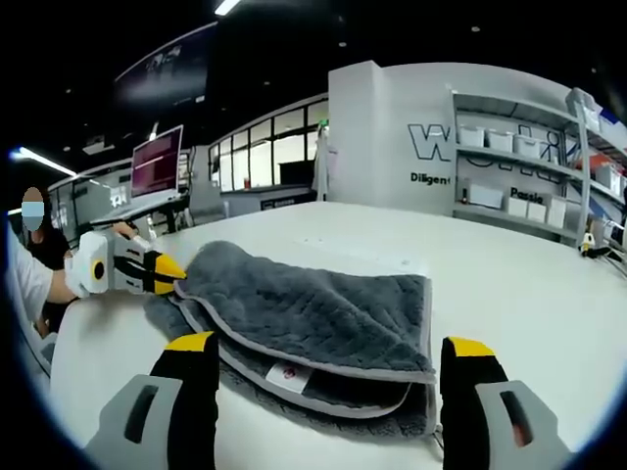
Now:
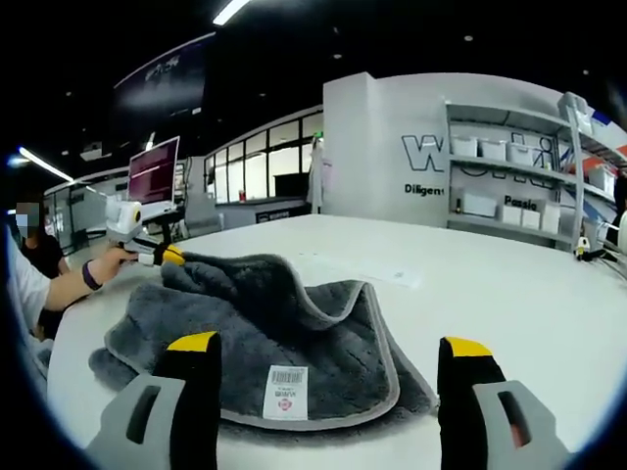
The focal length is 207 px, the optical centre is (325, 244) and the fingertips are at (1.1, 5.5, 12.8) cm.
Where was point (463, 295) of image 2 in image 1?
[469, 284]
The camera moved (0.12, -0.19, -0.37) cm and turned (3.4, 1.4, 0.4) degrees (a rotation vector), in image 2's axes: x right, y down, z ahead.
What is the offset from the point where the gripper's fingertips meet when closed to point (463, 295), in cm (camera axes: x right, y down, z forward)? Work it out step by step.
In image 1: (469, 284)
Lens distortion: too large to triangulate
Estimated depth ≈ 27.3 cm
Right of the camera ≈ 22.3 cm
Down from the camera ≈ 8.3 cm
Offset = (right, down, depth) - fingertips = (22.3, 8.3, 27.3) - (1.1, 5.5, 12.8) = (21.2, 2.8, 14.5) cm
Would the fingertips close on that exact spot? no
